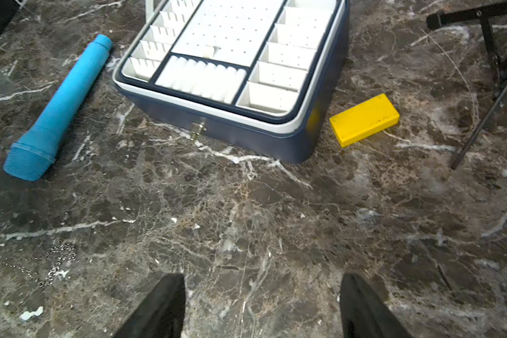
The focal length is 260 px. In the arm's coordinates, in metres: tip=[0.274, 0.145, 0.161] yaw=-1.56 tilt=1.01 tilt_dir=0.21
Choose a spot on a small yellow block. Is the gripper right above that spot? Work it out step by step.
Small yellow block: at (372, 115)
Spot straight below the gripper: (312, 291)
Offset right in the image ≈ 0.072 m
Offset up in the image ≈ 0.138 m
Image right, in the arm's axes = (cos(yaw), sin(yaw)) = (cos(-1.56), sin(-1.56)) = (0.011, -1.000)
Image up, in the arm's axes = (-sin(yaw), cos(yaw)) = (1.000, 0.011)
Move = offset right × image right + offset up × image up = 0.072 × (0.011, -1.000) + 0.138 × (1.000, 0.011) = (0.139, -0.070) m
New position = tip + move = (0.274, 0.145) + (0.139, -0.070) = (0.413, 0.075) m
Distance to move = √(0.139² + (-0.070)²) = 0.156 m
Lined up (within 0.02 m)? 0.156 ≥ 0.02, so no
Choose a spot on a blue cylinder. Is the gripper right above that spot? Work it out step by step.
Blue cylinder: at (32, 151)
Spot straight below the gripper: (312, 291)
Offset right in the image ≈ -0.333 m
Offset up in the image ≈ 0.140 m
Image right, in the arm's axes = (cos(yaw), sin(yaw)) = (cos(-1.56), sin(-1.56)) = (0.011, -1.000)
Image up, in the arm's axes = (-sin(yaw), cos(yaw)) = (1.000, 0.011)
Move = offset right × image right + offset up × image up = -0.333 × (0.011, -1.000) + 0.140 × (1.000, 0.011) = (0.136, 0.335) m
New position = tip + move = (0.274, 0.145) + (0.136, 0.335) = (0.410, 0.480) m
Distance to move = √(0.136² + 0.335²) = 0.362 m
Lined up (within 0.02 m)? 0.362 ≥ 0.02, so no
